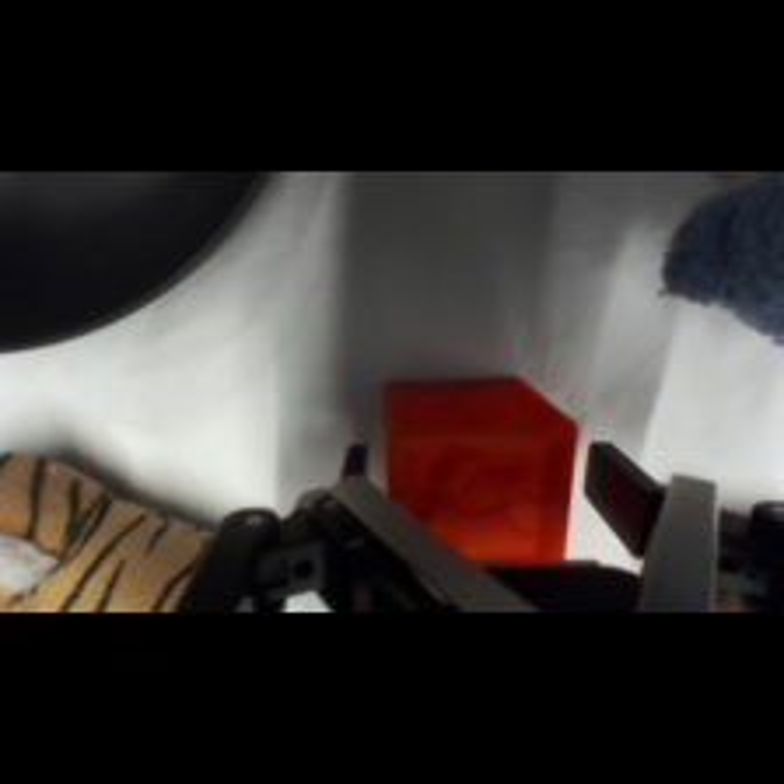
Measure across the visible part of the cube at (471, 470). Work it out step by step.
Real span ≈ 5.6 cm
Edges: (386, 470), (572, 470)
Apparent span = 572 - 386 = 186 px
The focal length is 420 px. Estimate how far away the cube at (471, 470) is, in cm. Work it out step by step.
Depth = focal length × real span / apparent span = 420 × 5.6 / 186 = 12.6 cm
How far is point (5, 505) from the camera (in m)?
0.14
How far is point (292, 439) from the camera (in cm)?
17.4
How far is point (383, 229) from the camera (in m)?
0.15
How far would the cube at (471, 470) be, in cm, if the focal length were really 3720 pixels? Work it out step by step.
Depth = focal length × real span / apparent span = 3720 × 5.6 / 186 = 112.0 cm
